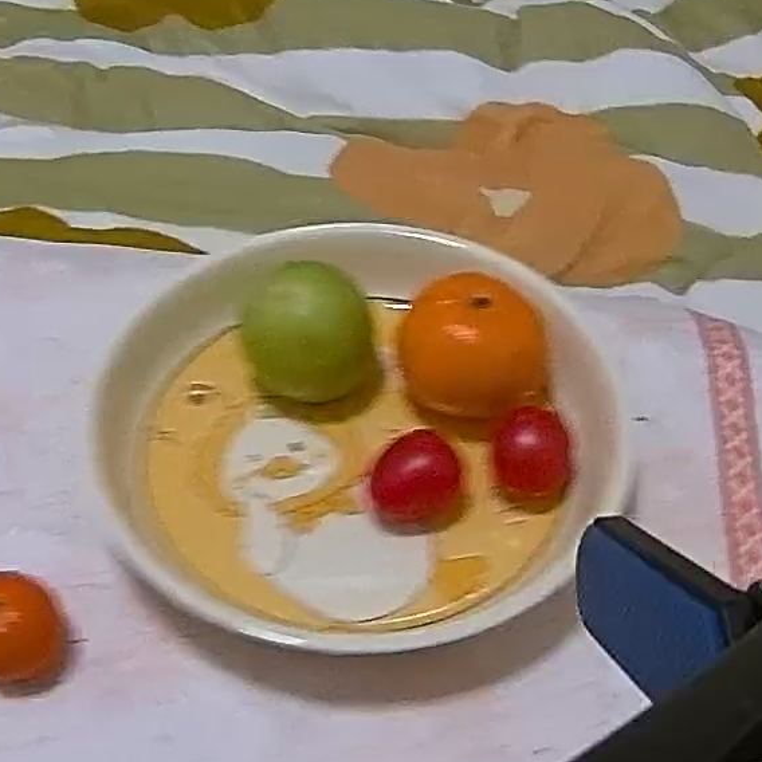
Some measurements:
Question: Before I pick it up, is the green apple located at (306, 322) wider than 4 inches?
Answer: No.

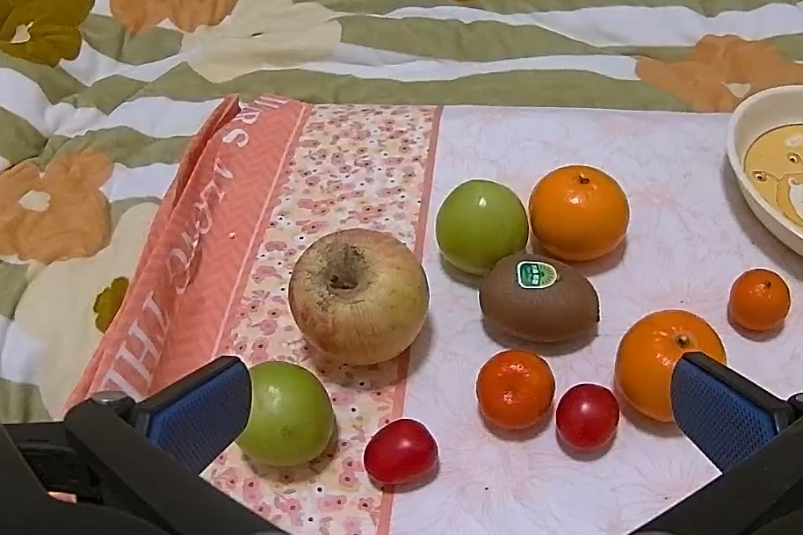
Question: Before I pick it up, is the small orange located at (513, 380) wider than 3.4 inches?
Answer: No.

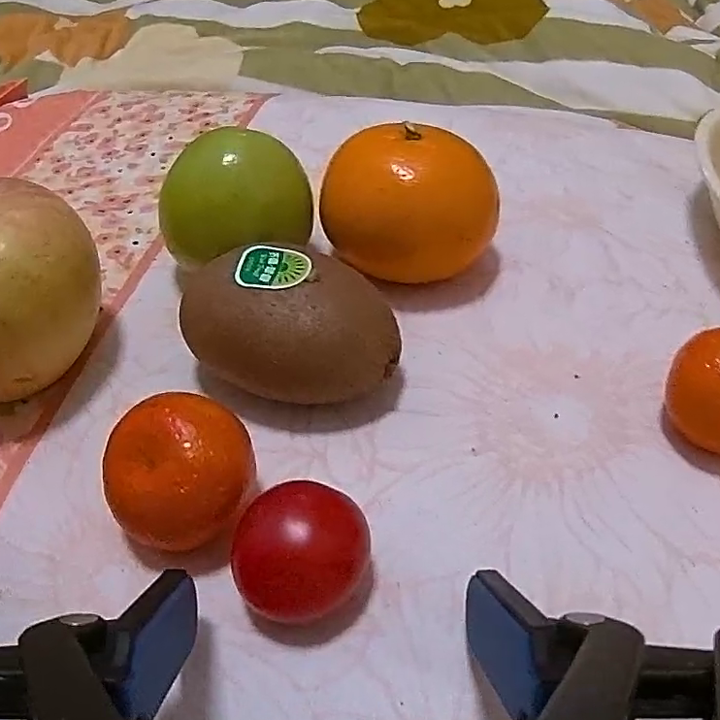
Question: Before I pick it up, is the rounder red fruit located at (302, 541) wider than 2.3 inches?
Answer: No.

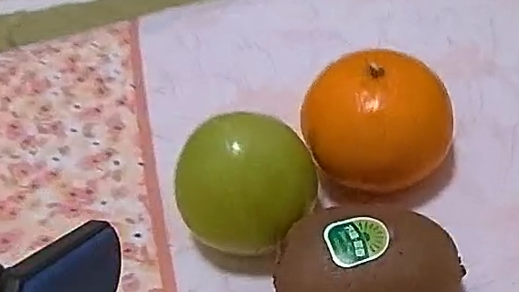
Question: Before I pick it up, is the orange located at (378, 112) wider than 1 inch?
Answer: Yes.

